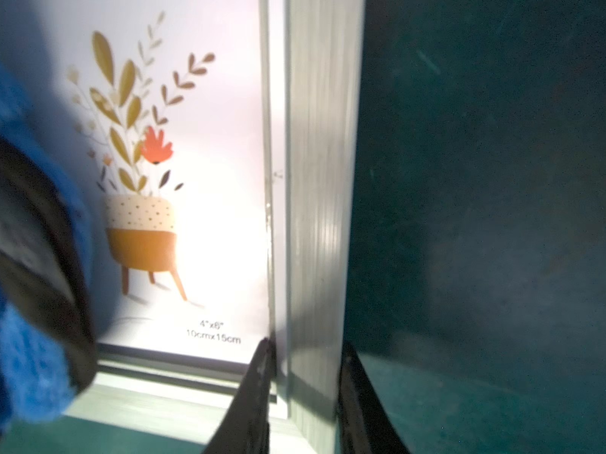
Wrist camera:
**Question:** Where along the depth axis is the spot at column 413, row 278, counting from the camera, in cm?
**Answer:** approx. 9.5 centimeters

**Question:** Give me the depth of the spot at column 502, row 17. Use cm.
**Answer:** approx. 7.1 centimeters

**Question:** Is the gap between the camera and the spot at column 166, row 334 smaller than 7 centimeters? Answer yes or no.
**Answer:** no

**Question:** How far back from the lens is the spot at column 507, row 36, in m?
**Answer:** approx. 0.072 meters

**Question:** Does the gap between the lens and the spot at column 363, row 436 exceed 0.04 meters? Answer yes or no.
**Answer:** yes

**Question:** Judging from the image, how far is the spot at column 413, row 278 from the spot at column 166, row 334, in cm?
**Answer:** approx. 10.2 centimeters

